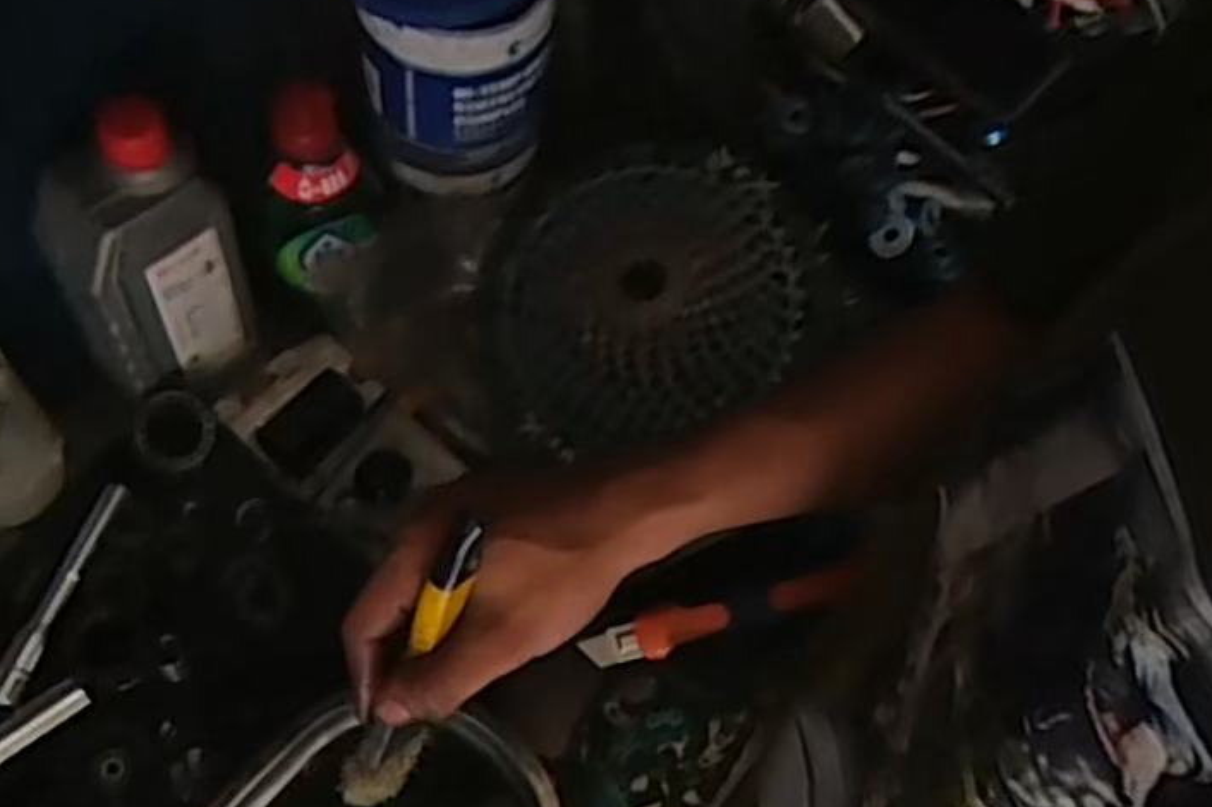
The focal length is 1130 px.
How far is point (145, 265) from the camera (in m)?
0.539
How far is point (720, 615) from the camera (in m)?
0.571
